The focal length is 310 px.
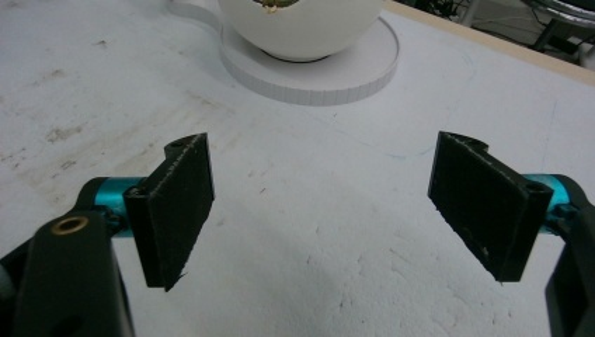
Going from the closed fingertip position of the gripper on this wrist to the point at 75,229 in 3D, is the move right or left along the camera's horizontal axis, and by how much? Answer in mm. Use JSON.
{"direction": "left", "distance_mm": 56}

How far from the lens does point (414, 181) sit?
20.2 cm

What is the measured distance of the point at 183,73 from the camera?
25.8 cm

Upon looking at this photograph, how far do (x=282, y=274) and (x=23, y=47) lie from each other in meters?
0.306

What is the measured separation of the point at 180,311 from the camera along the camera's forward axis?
14.6 centimetres

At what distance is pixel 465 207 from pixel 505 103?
22.1 centimetres

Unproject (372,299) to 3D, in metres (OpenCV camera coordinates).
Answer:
(0.038, 0.067, 0.154)

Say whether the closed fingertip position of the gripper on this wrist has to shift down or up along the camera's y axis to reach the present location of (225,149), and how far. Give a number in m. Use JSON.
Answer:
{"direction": "up", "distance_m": 0.019}

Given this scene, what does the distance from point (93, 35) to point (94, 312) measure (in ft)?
1.065

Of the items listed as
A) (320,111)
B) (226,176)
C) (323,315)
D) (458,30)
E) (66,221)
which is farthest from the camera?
(458,30)

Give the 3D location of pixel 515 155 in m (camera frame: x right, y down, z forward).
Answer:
(0.161, -0.009, 0.223)

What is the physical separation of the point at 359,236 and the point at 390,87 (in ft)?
0.483

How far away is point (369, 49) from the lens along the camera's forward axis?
0.902 ft

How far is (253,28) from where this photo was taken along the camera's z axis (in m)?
0.218

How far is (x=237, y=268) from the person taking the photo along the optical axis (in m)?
0.160

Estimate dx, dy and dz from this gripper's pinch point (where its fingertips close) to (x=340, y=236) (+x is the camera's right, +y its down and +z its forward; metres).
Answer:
(0.016, 0.033, 0.062)

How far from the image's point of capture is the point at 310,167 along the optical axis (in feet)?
0.670

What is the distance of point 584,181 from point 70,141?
35.4cm

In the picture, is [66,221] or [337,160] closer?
[66,221]

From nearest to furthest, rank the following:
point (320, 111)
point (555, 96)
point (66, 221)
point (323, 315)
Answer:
point (66, 221) → point (323, 315) → point (320, 111) → point (555, 96)

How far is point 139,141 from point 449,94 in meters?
0.250

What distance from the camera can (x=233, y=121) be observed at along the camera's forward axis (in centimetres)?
22.7

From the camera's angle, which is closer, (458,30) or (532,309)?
(532,309)

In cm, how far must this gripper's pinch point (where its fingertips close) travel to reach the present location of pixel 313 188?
8.2

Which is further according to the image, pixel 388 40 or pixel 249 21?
pixel 388 40

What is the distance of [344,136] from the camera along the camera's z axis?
22.4 centimetres

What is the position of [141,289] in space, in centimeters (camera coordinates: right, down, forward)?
(-7.8, 6.1, 15.1)
